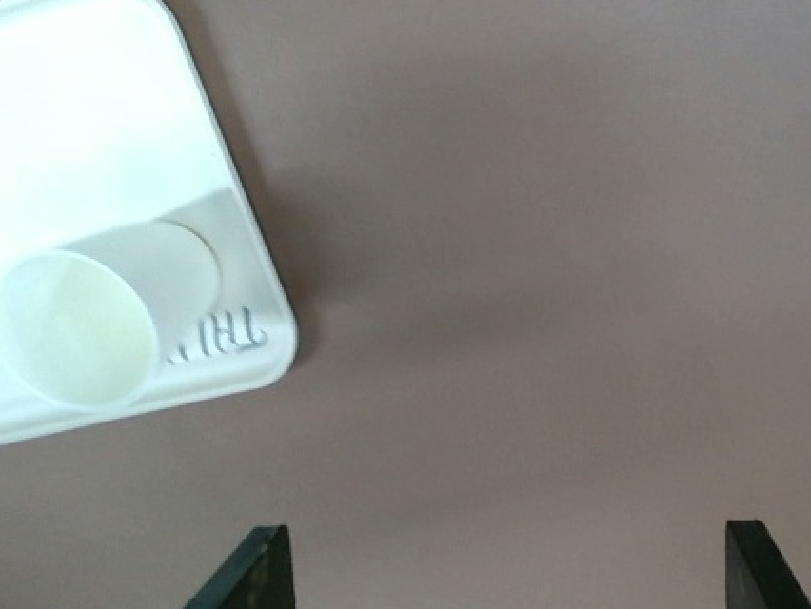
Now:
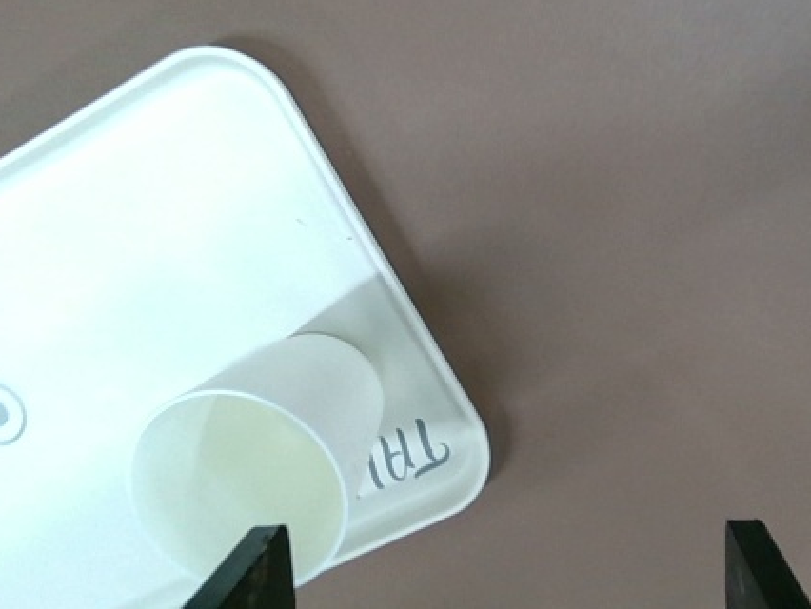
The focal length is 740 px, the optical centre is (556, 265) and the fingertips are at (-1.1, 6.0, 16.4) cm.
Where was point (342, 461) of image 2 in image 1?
[163, 331]
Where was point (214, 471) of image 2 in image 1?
[61, 315]
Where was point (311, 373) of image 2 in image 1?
[157, 257]
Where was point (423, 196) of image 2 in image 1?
[277, 133]
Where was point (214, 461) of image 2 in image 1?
[62, 307]
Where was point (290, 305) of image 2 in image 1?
[153, 196]
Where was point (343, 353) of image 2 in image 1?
[190, 244]
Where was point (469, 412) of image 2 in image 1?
[284, 310]
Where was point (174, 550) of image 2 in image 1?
[16, 366]
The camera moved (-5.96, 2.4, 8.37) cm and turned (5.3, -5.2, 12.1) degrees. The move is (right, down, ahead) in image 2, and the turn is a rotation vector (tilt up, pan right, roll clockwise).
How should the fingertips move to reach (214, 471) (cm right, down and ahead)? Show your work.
Match in image 1: (61, 315)
Lens distortion: too large to triangulate
Depth ≈ 27.8 cm
Right of the camera ≈ -13.0 cm
Down from the camera ≈ 7.8 cm
From the fingertips = (right, down, depth) − fingertips = (-13.0, 7.8, 27.8) − (-1.1, 6.0, 16.4) = (-11.9, 1.8, 11.4) cm
Between the fingers? no
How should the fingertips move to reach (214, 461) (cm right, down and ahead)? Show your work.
Match in image 1: (62, 307)
Lens distortion: too large to triangulate
Depth ≈ 27.9 cm
Right of the camera ≈ -13.0 cm
Down from the camera ≈ 7.5 cm
From the fingertips = (right, down, depth) − fingertips = (-13.0, 7.5, 27.9) − (-1.1, 6.0, 16.4) = (-11.9, 1.5, 11.5) cm
Between the fingers? no
